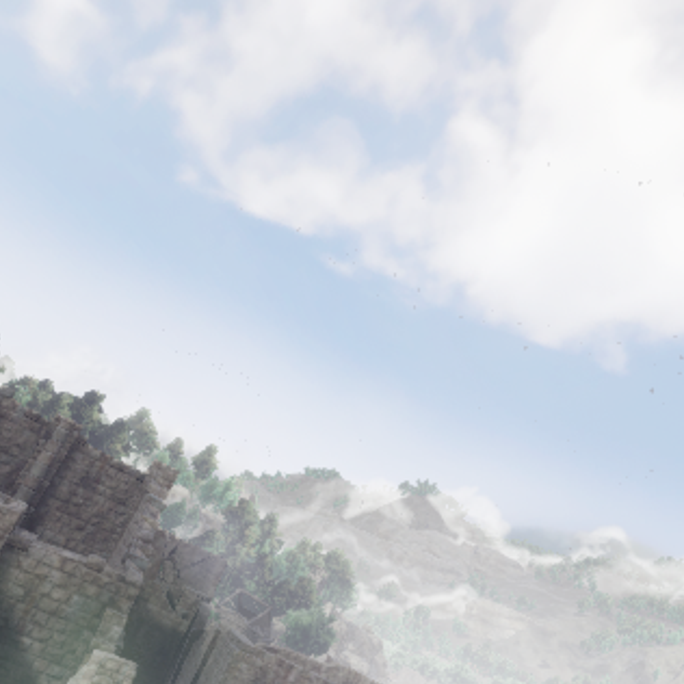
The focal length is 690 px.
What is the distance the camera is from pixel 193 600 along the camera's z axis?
38.7 metres

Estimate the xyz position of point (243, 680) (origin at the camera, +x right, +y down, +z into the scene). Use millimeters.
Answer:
(-3939, 13562, 25326)

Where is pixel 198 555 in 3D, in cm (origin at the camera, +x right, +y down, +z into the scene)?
(-976, 1461, 4436)

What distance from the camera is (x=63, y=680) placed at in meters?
20.9

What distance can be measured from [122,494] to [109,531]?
1.85 meters

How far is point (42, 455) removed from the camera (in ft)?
101

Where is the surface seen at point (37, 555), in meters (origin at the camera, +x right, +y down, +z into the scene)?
(-10.24, 7.25, 21.86)

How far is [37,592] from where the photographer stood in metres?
21.6

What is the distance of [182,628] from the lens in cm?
3780

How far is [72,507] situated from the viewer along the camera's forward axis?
31035mm

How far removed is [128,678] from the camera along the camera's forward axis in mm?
17662

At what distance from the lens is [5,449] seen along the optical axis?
3067cm

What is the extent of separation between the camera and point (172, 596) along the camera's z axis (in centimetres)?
4318
